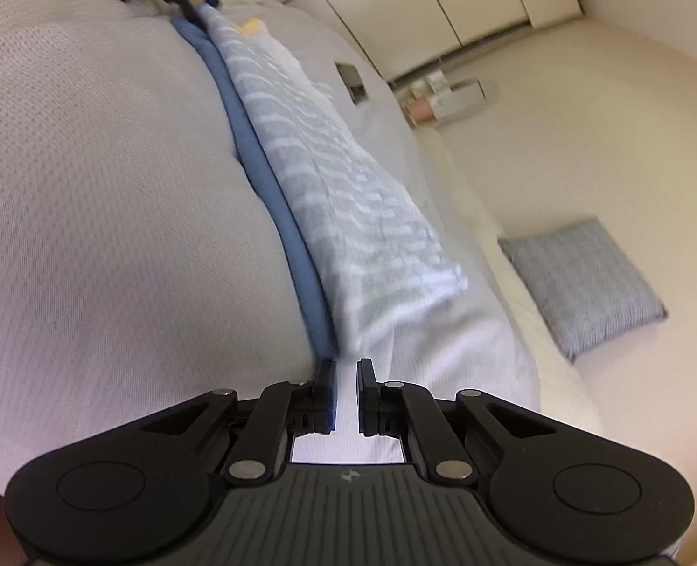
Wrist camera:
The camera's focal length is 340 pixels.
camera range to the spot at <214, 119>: 169mm
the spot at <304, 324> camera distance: 169mm
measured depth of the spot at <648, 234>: 826mm
